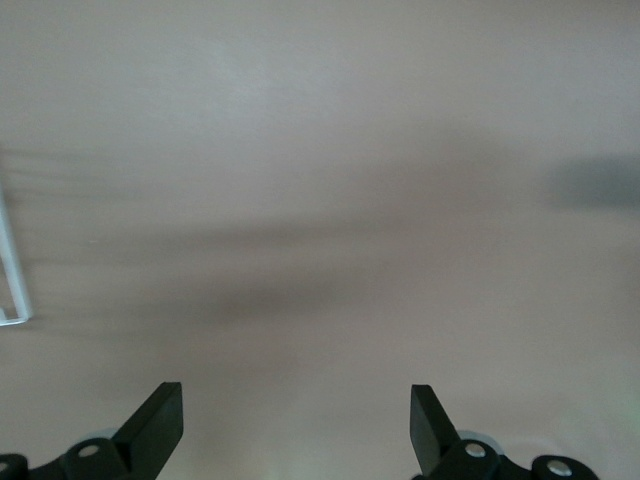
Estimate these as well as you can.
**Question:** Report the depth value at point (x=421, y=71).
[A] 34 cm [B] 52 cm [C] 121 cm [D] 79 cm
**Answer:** [B]

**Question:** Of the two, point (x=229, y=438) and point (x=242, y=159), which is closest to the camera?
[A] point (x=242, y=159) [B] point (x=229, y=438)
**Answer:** [A]

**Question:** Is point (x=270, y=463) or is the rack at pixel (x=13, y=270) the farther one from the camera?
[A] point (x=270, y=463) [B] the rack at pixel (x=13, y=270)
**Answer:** [A]

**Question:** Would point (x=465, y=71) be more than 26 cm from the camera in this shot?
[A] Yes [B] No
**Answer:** [A]

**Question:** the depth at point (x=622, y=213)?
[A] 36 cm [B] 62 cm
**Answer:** [B]

